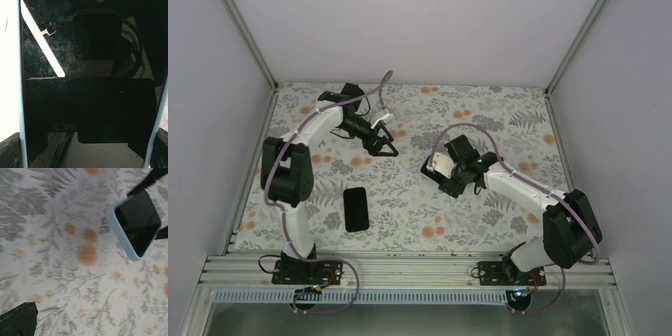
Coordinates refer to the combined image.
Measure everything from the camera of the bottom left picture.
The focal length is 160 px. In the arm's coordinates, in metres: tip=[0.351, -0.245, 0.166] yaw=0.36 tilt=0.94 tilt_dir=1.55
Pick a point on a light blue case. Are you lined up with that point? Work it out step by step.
Light blue case: at (136, 222)
Spot straight below the gripper: (62, 317)
Error right in the image ≈ 0.071 m
Error up in the image ≈ 0.120 m
Image right, in the arm's axes = (cos(yaw), sin(yaw)) = (cos(0.36), sin(0.36)) = (0.936, 0.352)
Image up, in the arm's axes = (-sin(yaw), cos(yaw)) = (-0.352, 0.936)
Move = error right × image right + error up × image up = 0.071 × (0.936, 0.352) + 0.120 × (-0.352, 0.936) = (0.024, 0.137) m
New position = tip + move = (0.351, -0.245) + (0.024, 0.137) = (0.375, -0.108) m
Distance to move = √(0.024² + 0.137²) = 0.139 m
Lined up (within 0.02 m)? 0.139 ≥ 0.02, so no
